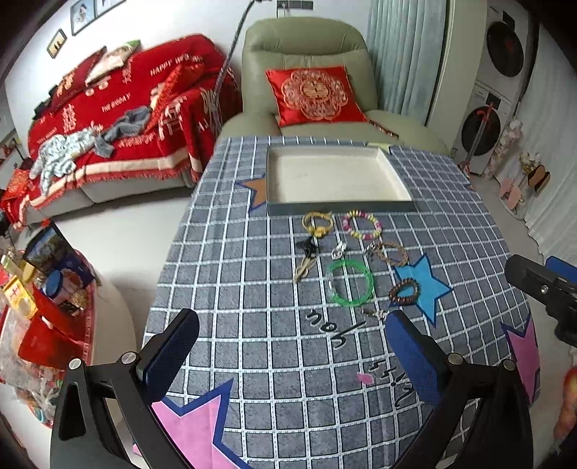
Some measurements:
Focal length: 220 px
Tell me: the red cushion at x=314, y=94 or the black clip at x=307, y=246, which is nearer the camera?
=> the black clip
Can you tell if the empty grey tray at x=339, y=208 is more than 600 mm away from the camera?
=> nope
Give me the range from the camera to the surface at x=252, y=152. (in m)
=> ~0.545 m
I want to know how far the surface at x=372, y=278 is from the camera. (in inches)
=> ~12.8 in
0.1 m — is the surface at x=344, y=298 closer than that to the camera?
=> nope
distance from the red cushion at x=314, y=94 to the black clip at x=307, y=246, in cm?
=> ~85.5 cm
